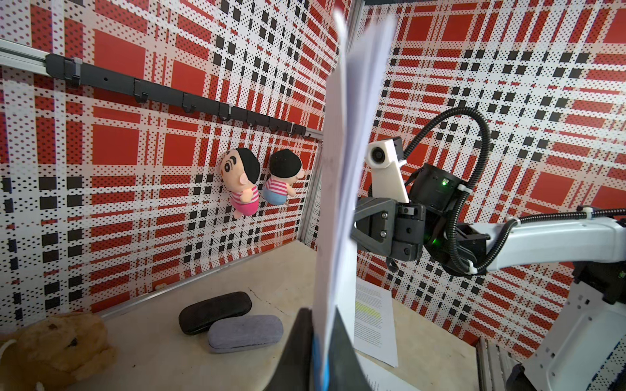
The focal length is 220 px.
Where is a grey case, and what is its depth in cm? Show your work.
Location: (251, 331)
Edges: (208, 338), (282, 327)
Apparent size = √((282 − 208)² + (338 − 327)²) = 75 px
Actual size ≈ 15.6 cm
Distance = focal length × actual size / apparent size = 220 × 15.6 / 75 = 45.8 cm
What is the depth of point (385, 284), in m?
0.868
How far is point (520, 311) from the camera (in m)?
0.643
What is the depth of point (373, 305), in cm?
71.4
